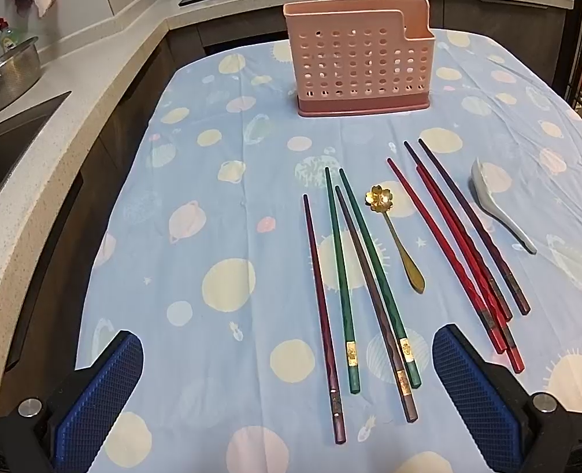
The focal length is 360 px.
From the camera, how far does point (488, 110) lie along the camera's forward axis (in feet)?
1.412

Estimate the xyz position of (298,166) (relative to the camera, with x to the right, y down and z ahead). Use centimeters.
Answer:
(0.9, -7.9, 39.7)

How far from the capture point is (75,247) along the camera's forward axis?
0.421 m

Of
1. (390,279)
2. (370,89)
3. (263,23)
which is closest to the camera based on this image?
(390,279)

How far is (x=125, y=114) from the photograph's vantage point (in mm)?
610

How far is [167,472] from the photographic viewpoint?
212 millimetres

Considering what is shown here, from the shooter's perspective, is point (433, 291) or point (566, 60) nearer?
point (433, 291)

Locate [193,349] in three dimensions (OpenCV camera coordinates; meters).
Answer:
(-0.080, 0.094, 0.276)

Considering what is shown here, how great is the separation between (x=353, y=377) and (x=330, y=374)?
1.7cm

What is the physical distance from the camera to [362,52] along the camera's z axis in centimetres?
38.2

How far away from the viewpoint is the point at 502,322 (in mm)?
248

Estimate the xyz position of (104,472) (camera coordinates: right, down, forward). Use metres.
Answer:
(-0.149, 0.192, 0.210)

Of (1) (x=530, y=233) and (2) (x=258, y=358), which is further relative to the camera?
(1) (x=530, y=233)

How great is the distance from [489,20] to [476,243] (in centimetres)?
96.2

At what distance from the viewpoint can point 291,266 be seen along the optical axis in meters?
0.316

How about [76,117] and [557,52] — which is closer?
[76,117]

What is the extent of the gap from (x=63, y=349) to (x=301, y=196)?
344 mm

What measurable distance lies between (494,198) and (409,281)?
14.5 centimetres

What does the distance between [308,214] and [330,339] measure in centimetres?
13.1

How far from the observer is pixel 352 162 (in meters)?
0.391

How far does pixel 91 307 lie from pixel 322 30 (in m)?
0.396

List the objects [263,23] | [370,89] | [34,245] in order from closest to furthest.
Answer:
1. [34,245]
2. [370,89]
3. [263,23]

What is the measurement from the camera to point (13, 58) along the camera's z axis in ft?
1.964
